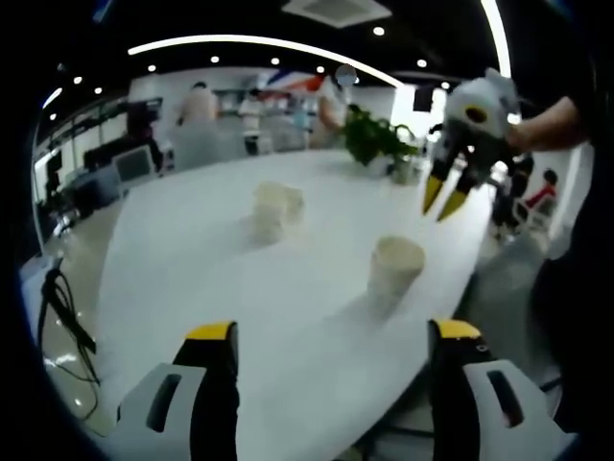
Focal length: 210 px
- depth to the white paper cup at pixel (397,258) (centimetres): 26.5
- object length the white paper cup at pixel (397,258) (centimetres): 9.3
